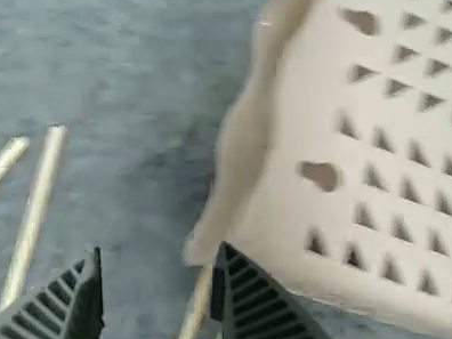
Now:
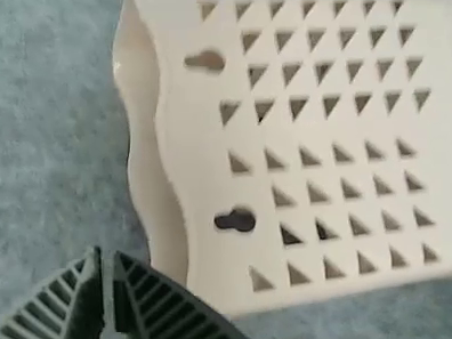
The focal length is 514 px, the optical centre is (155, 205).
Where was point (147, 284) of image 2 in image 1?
on the gripper
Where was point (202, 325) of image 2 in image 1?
on the gripper
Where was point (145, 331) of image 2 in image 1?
on the gripper
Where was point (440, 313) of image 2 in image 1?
out of view
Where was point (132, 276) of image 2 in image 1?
on the gripper
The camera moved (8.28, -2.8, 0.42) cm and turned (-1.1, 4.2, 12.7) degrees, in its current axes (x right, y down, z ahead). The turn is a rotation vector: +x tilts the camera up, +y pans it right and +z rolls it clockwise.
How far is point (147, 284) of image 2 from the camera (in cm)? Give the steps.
Match in image 1: it moves with the camera, so can't triangulate
Estimated depth ≈ 12.0 cm
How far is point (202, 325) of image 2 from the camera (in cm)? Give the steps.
Match in image 1: it moves with the camera, so can't triangulate
Estimated depth ≈ 10.4 cm
